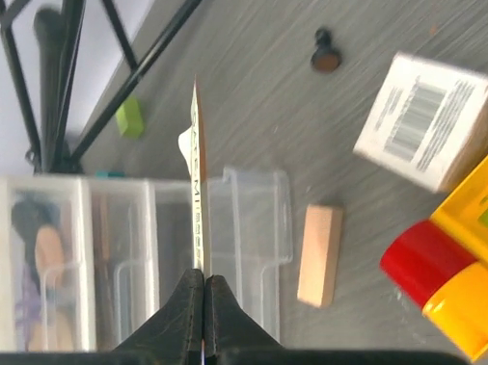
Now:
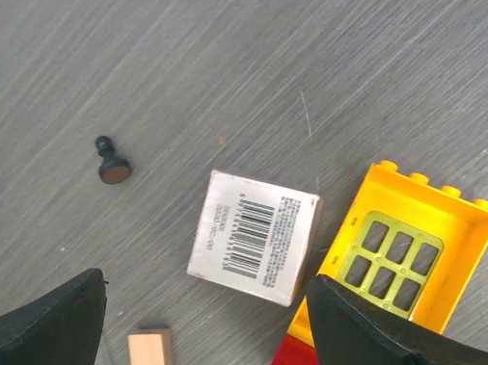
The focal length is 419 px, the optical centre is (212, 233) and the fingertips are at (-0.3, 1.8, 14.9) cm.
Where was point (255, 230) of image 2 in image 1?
[422, 114]
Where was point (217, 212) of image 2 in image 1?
[391, 94]
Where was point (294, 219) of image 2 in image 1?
[463, 103]
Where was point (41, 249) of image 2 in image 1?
[261, 128]
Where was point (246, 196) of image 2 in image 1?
[421, 79]
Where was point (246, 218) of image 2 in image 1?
[416, 101]
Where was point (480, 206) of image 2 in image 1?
out of view
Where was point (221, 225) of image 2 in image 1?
[391, 107]
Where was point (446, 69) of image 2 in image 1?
out of view
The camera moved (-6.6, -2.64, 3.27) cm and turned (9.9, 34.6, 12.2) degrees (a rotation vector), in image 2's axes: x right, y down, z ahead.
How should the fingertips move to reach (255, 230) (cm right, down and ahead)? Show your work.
Same point in image 1: (422, 114)
Lens distortion: small
Without the rotation = (422, 114) rotated by (-9.9, -34.6, -12.2) degrees = (134, 186)
Shift in x = 134 − 255 = -121 px
Pixels from centre = 134 − 212 = -78 px
Depth = (focal length × move right − pixels from centre × move ahead) / shift = (419 × (-6.6) − (-78) × 3.27) / (-121) = (-2765.4 − (-255.06)) / (-121) = -2510.34 / (-121) = 20.7 cm
Right of the camera = (x − centre x) × depth / focal length = (255 − 212) × 20.7 / 419 = 2.1 cm
Down from the camera = (y − centre y) × depth / focal length = (230 − 233) × 20.7 / 419 = -0.1 cm
From the fingertips = (right, down, depth) − fingertips = (2.1, -0.1, 20.7) − (-0.3, 1.8, 14.9) = (2.4, -1.9, 5.8) cm
Between the fingers? no
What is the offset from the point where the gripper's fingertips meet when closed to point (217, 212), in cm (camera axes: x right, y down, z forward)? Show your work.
Same point in image 1: (391, 94)
Lens distortion: small
Without the rotation = (391, 94) rotated by (-9.9, -34.6, -12.2) degrees = (103, 171)
Shift in x = 103 − 217 = -114 px
Pixels from centre = 103 − 212 = -109 px
Depth = (focal length × move right − pixels from centre × move ahead) / shift = (419 × (-6.6) − (-109) × 3.27) / (-114) = (-2765.4 − (-356.43)) / (-114) = -2408.97 / (-114) = 21.1 cm
Right of the camera = (x − centre x) × depth / focal length = (217 − 212) × 21.1 / 419 = 0.3 cm
Down from the camera = (y − centre y) × depth / focal length = (212 − 233) × 21.1 / 419 = -1.1 cm
From the fingertips = (right, down, depth) − fingertips = (0.3, -1.1, 21.1) − (-0.3, 1.8, 14.9) = (0.6, -2.9, 6.2) cm
Between the fingers? no
